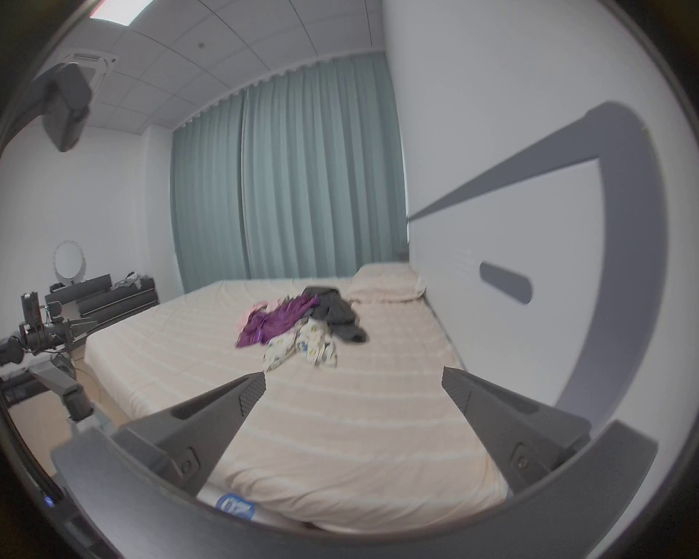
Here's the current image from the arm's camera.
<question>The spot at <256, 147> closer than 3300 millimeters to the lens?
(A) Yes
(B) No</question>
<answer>A</answer>
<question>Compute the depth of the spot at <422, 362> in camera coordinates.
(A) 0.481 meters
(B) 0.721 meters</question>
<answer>A</answer>
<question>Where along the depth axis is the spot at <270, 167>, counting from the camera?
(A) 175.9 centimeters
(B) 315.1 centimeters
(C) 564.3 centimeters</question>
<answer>A</answer>
